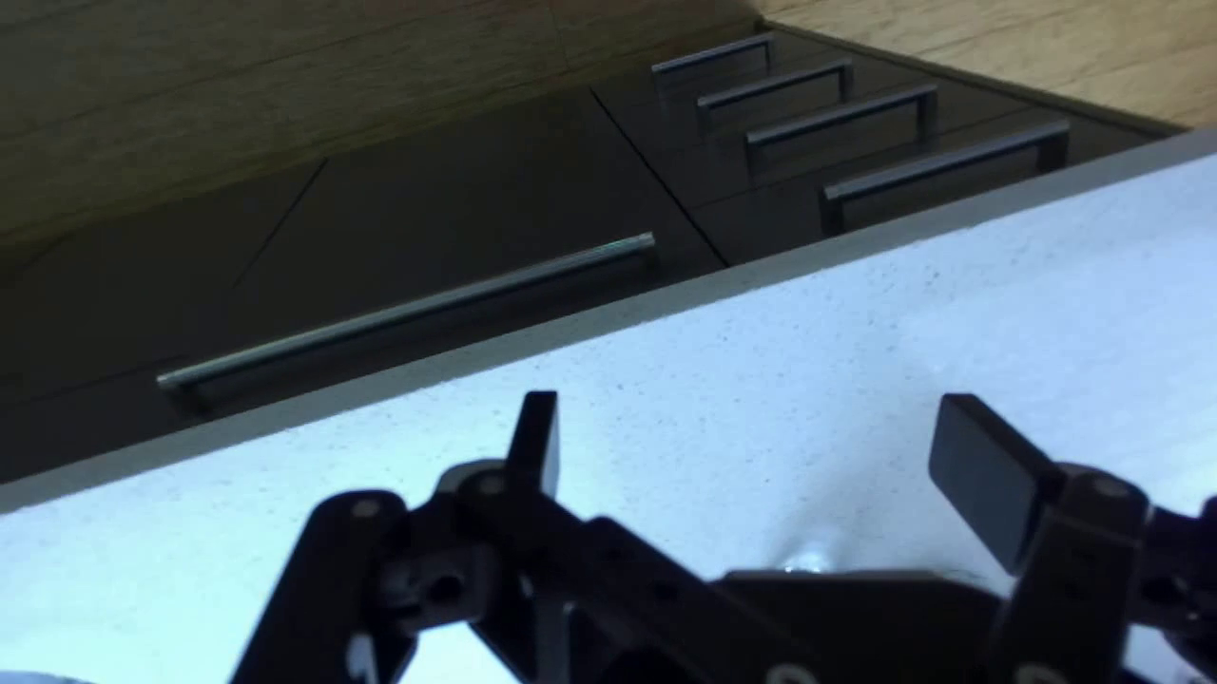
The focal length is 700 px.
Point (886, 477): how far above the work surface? 0.0 centimetres.
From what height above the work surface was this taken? 33.2 centimetres.
